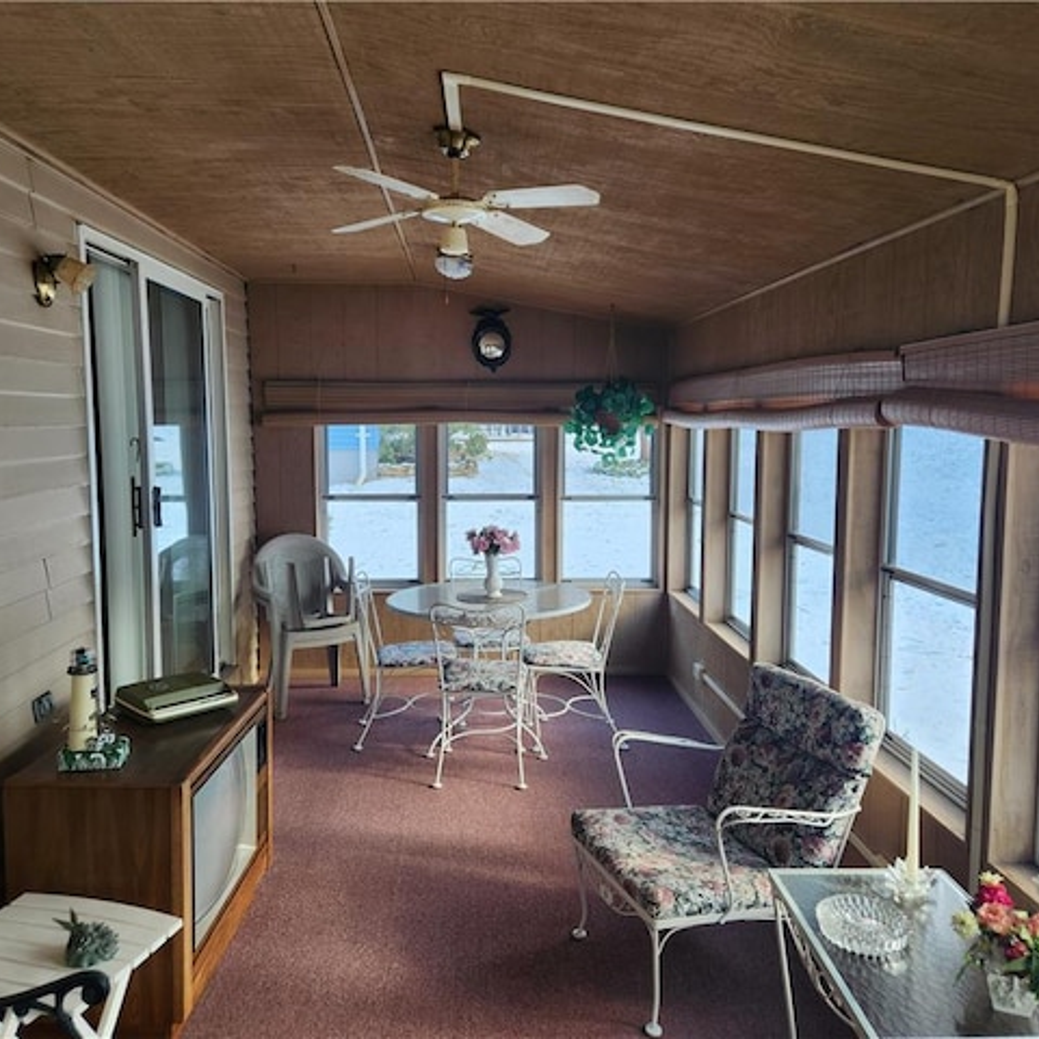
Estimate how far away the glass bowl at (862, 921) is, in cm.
208.8
